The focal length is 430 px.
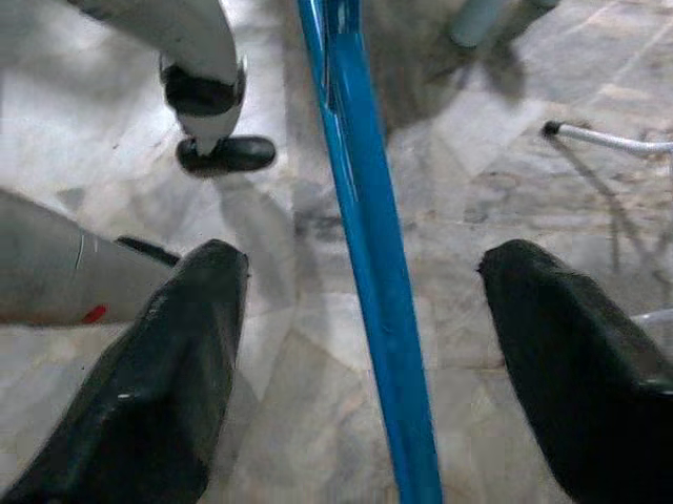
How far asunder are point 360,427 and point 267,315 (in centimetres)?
27.4

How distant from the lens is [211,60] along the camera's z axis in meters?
0.431

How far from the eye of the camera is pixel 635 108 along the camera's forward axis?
37.71 inches

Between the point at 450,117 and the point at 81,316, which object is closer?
the point at 81,316

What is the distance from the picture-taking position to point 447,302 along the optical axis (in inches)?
33.01

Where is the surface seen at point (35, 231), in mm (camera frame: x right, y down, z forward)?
(-183, -11, 260)

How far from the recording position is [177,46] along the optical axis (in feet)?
1.256

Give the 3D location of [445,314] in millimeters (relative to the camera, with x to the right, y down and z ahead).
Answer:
(218, 128, 836)

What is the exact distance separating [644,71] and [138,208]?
1.142 m

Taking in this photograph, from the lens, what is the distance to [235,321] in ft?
0.303

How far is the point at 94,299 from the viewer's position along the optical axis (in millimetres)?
307

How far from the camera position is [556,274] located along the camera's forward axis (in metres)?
0.076

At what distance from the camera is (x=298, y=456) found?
79.0cm

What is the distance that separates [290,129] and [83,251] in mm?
605

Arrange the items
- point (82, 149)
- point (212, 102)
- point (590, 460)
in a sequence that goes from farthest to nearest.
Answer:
point (82, 149)
point (212, 102)
point (590, 460)

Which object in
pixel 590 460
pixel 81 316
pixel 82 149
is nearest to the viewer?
pixel 590 460

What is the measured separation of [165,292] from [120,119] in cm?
85.3

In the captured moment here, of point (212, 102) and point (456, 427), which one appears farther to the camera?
point (456, 427)

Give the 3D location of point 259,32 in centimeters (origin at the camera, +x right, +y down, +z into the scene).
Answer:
(-15.2, -44.4, 86.4)

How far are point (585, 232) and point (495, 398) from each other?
1.324 feet

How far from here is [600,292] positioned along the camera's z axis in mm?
72

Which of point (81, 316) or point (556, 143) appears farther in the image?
point (556, 143)

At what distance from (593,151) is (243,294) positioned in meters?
1.053
